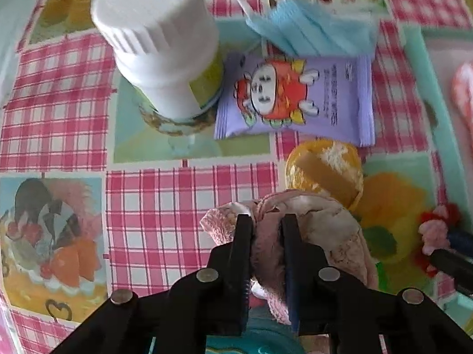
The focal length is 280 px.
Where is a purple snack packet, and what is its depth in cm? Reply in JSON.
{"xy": [317, 95], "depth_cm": 16.8}
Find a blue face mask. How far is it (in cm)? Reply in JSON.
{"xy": [300, 25], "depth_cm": 18.5}
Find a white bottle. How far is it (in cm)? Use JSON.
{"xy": [150, 11], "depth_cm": 9.2}
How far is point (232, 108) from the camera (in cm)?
17.7
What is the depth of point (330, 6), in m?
0.21
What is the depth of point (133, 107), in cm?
18.7
